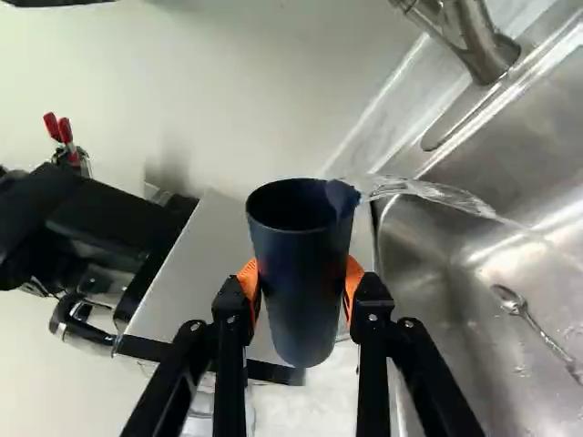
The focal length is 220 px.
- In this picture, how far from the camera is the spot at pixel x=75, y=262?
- It's 46.9 cm away.
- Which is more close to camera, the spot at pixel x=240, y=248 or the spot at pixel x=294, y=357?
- Looks like the spot at pixel x=294, y=357.
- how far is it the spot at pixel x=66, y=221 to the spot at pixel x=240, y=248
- About 31.5 cm.
